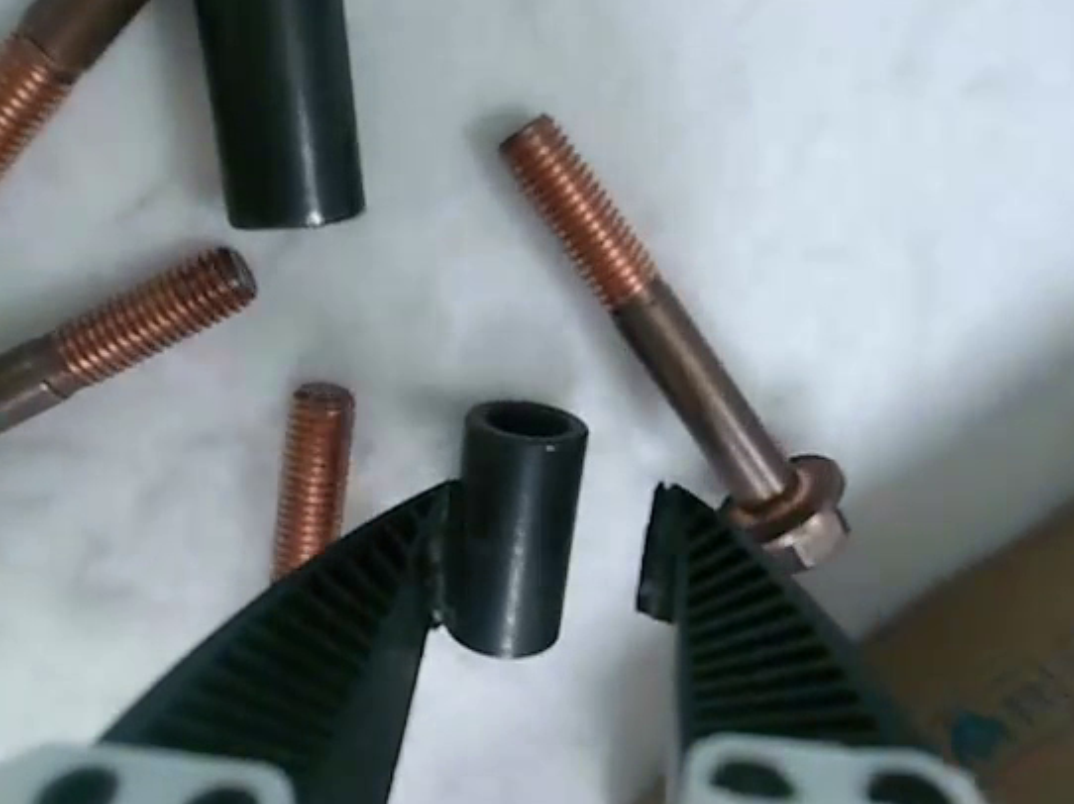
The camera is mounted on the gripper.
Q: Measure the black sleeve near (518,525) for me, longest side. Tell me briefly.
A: 3.7 centimetres or so.
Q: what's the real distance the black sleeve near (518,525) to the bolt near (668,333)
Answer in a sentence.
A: It's about 3.3 centimetres.
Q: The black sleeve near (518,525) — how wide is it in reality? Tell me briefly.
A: The black sleeve near (518,525): about 1.7 centimetres.
